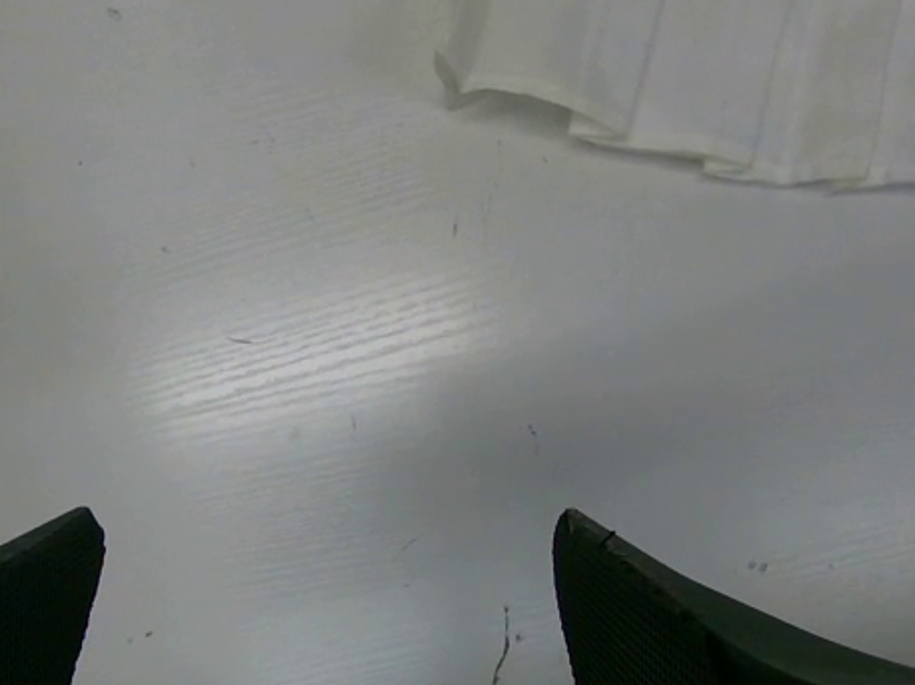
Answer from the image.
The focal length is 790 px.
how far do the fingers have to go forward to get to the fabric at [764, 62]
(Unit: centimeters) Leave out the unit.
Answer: 26.1
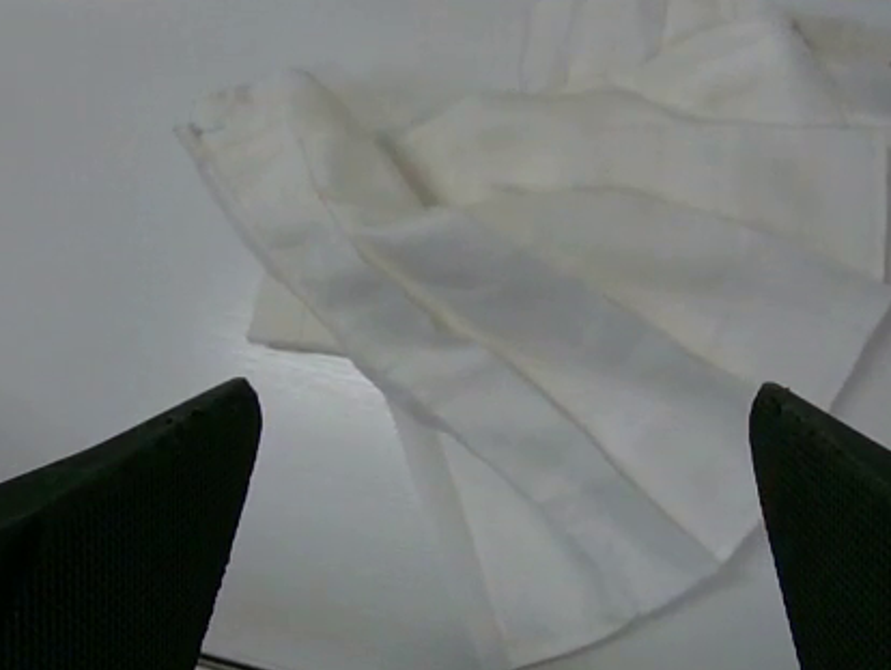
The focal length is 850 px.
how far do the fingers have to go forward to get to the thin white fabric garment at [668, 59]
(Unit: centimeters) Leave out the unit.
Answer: 33.8
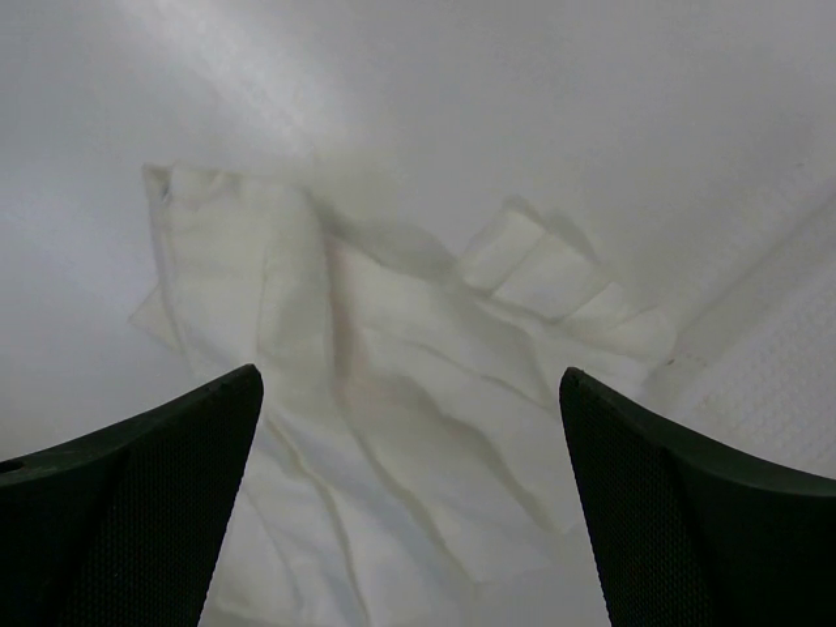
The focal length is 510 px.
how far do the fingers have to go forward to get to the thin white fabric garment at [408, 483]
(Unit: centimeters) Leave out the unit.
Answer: 4.3
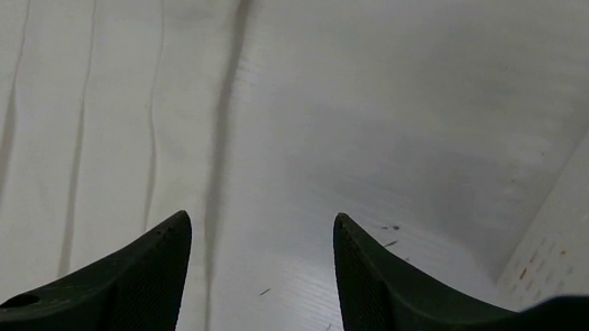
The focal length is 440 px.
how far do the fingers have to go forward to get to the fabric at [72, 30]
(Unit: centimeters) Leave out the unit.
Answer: 12.6
